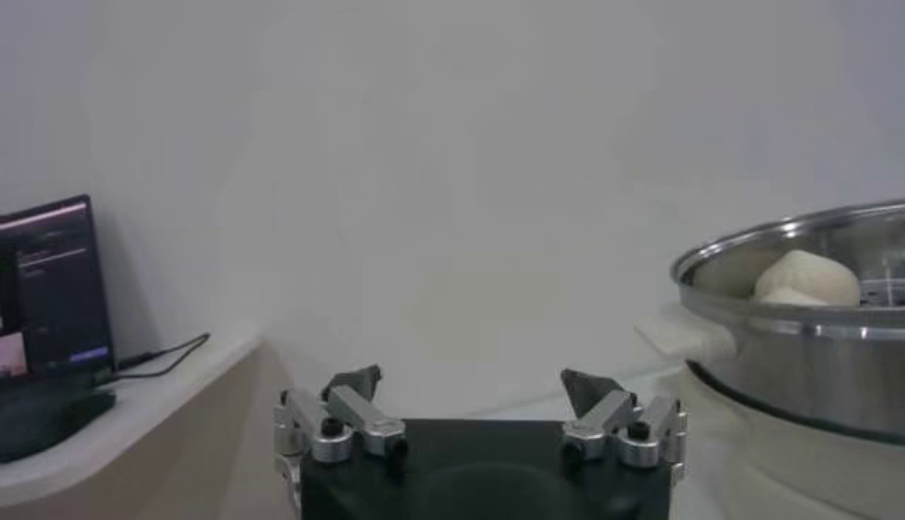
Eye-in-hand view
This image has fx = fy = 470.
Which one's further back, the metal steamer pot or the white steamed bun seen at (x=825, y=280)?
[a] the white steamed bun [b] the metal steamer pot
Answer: a
